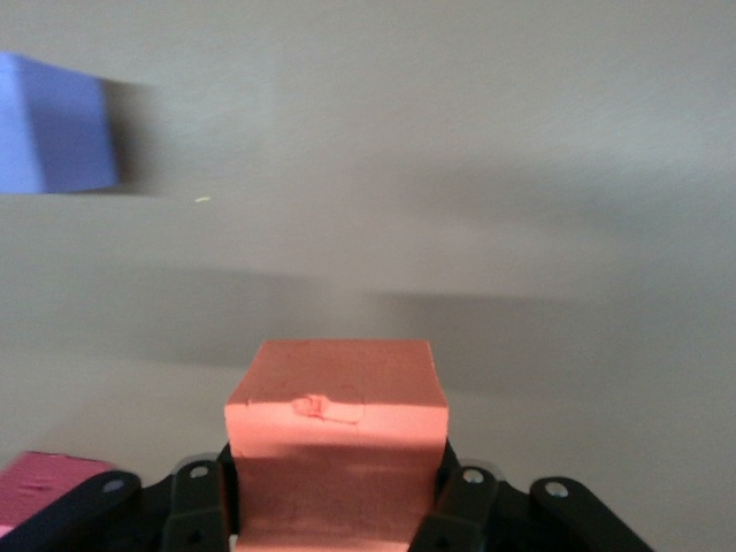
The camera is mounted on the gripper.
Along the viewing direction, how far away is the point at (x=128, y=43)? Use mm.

Around 236 mm.

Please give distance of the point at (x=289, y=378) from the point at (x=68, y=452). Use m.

About 0.279 m apart.

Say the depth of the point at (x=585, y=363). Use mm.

279 mm.

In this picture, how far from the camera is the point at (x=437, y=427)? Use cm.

I'd say 11.8 cm.

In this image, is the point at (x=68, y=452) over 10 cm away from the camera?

Yes

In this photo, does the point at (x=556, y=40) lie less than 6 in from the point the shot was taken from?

No

